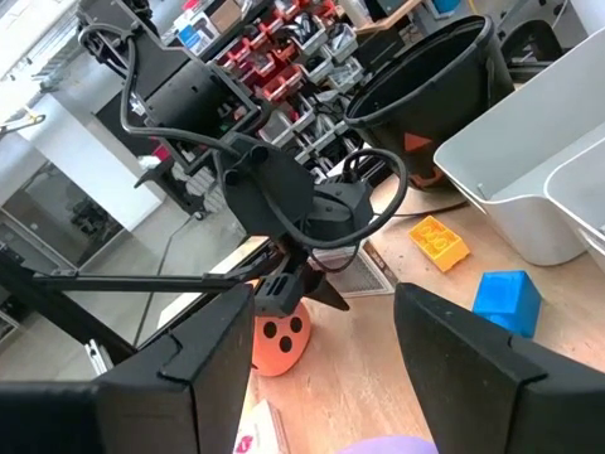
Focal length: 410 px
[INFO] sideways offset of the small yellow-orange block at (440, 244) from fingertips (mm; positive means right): 140
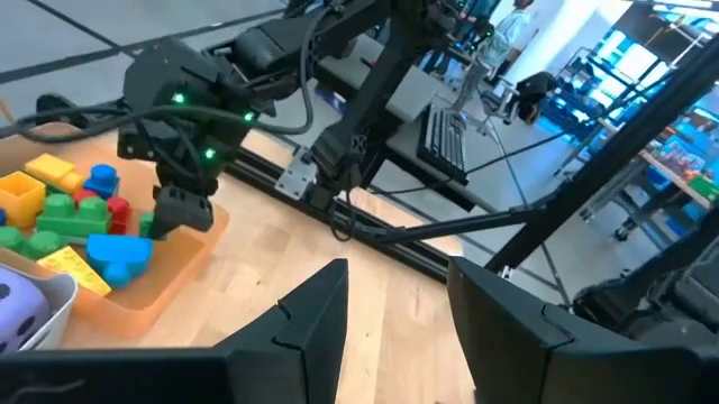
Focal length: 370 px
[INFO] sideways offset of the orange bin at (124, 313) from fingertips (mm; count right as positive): -233
